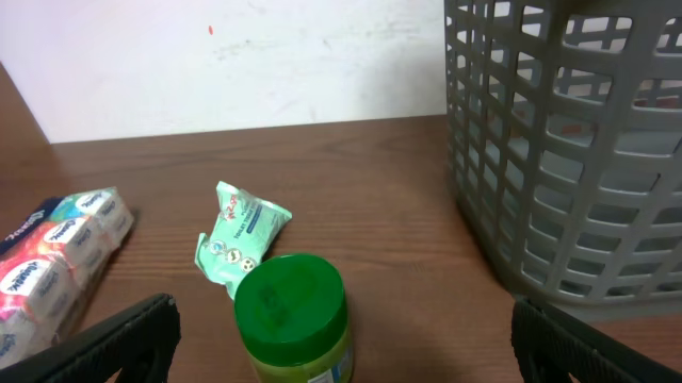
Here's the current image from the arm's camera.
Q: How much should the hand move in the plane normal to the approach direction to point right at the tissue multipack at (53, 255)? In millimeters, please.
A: Left: 248 millimeters, then down: 107 millimeters.
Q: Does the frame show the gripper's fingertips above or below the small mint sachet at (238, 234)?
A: Below.
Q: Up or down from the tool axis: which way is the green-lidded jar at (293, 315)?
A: Down.
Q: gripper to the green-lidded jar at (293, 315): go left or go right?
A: Left.
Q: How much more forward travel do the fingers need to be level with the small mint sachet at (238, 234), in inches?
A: 7.7 inches.
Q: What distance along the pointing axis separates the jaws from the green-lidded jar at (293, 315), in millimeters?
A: 73 millimeters.
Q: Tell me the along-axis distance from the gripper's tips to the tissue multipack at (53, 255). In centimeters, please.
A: 16.8 centimeters.
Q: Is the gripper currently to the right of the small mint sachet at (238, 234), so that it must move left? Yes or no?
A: Yes.
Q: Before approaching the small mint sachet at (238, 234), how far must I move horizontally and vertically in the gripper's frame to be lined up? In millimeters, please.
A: Left: 96 millimeters, then down: 102 millimeters.
